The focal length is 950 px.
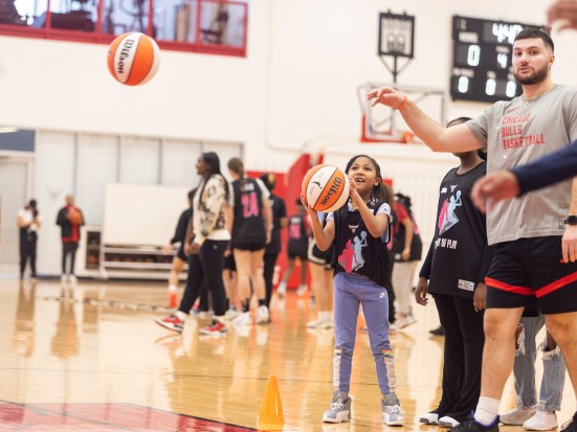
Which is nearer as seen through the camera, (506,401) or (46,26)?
(506,401)

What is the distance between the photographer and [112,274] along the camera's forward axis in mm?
21995

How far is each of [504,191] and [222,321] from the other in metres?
7.92

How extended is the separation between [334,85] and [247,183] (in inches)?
479

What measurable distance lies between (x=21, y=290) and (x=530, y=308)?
13608mm

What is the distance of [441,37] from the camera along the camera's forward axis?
24339 millimetres

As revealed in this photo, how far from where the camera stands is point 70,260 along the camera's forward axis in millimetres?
21444

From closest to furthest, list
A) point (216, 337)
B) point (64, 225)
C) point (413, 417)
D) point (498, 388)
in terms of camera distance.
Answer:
point (498, 388)
point (413, 417)
point (216, 337)
point (64, 225)

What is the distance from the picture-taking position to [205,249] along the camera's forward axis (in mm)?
10490

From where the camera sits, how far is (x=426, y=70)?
24.2 m

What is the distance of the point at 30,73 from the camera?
856 inches

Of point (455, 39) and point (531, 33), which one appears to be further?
point (455, 39)

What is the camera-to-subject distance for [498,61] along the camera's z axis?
22.8 meters

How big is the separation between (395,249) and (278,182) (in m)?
11.3

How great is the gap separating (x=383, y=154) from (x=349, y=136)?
1.02 metres

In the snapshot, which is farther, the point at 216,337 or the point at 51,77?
the point at 51,77

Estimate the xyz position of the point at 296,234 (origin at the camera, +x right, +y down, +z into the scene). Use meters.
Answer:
(0.15, 0.34, 17.23)

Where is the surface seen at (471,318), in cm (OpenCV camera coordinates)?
(105, 59, 545)

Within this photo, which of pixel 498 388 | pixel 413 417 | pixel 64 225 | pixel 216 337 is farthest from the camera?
pixel 64 225

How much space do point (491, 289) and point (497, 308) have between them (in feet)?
0.34

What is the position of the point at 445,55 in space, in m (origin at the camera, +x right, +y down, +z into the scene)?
(4.03, -4.11, 24.32)

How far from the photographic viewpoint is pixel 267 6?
23.3m

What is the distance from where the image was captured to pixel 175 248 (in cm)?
2157
